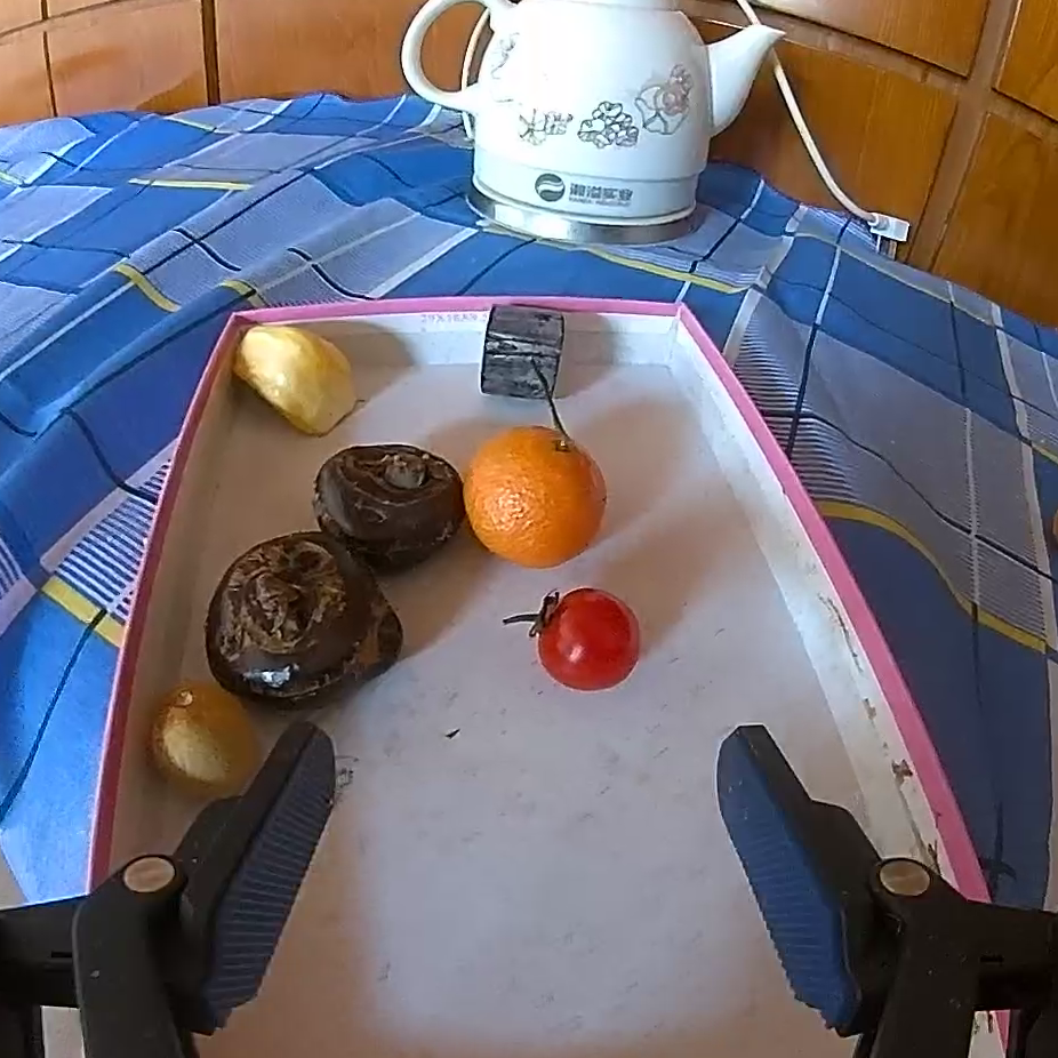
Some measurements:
If someone dragged the pink-rimmed white tray at (770,446) to the white electric kettle, would that drag bring the object closer to the camera or farther from it?
Farther.
Answer right or left: where is the red tomato at (587,639) relative to the pink-rimmed white tray at (770,446) in the photo?
Left.
Is the red tomato at (587,639) narrow enough to fit between fingers that open to 1.2 centimetres?
Nope.
Considering the gripper fingers open to 5 centimetres, is the dark cube at (523,350) too wide to fit between them?
Nope.
